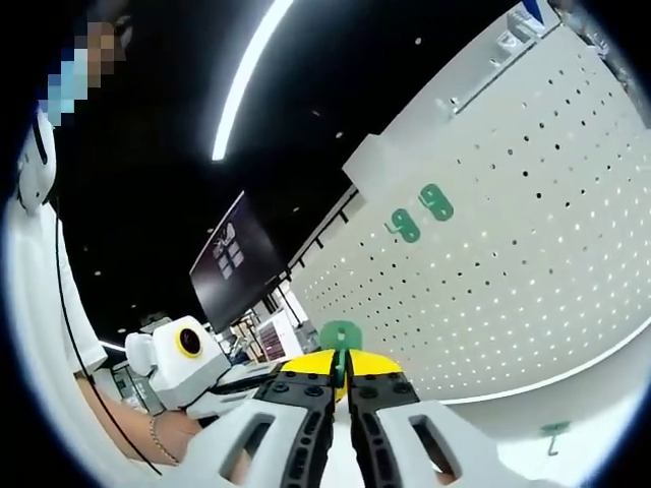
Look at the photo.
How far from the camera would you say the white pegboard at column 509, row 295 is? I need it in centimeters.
18.5 centimetres.
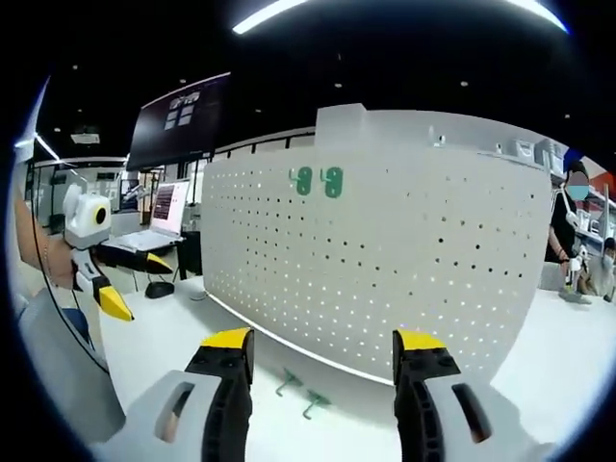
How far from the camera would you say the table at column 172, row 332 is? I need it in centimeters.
31.9 centimetres.
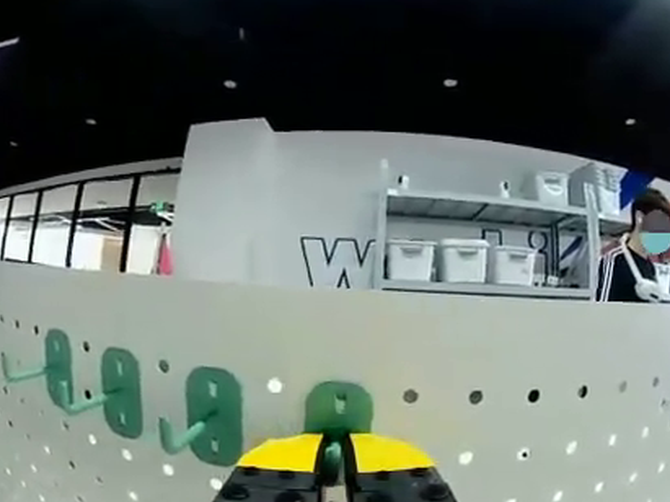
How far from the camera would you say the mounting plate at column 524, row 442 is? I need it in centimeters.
10.9 centimetres.
